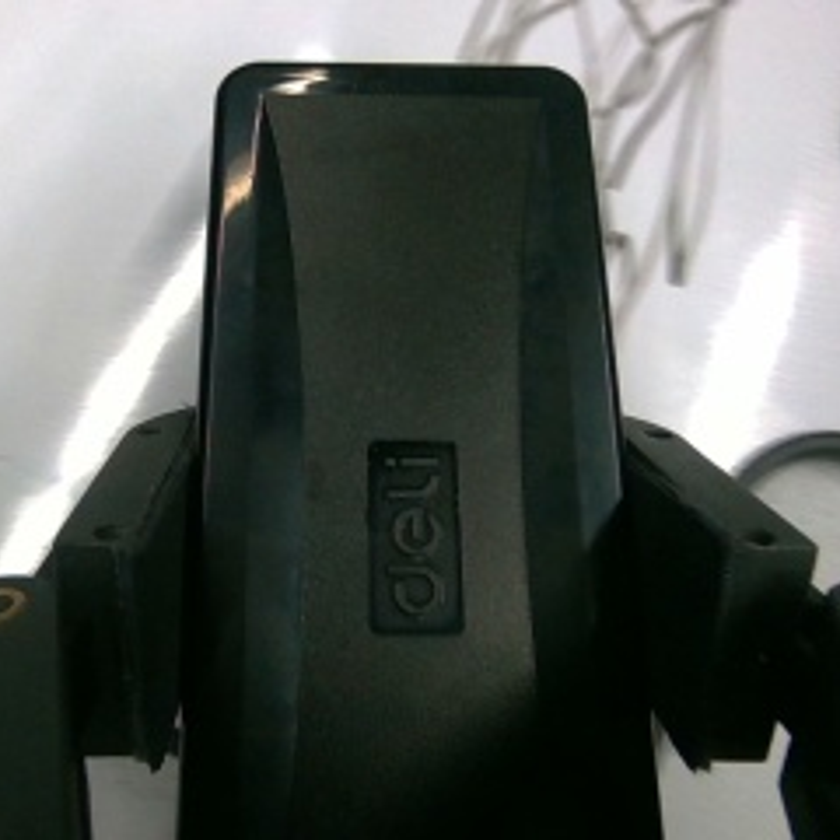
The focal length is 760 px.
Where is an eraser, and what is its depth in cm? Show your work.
Location: (400, 474)
Endpoints: (204, 449), (617, 449)
Span in pixels = 617 - 204 = 413 px
True span ≈ 4.3 cm
Distance from the camera = focal length * true span / span in pixels = 760 * 4.3 / 413 = 7.9 cm
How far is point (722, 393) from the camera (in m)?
0.119
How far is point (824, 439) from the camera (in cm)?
11.6
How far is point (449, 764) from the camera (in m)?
0.071
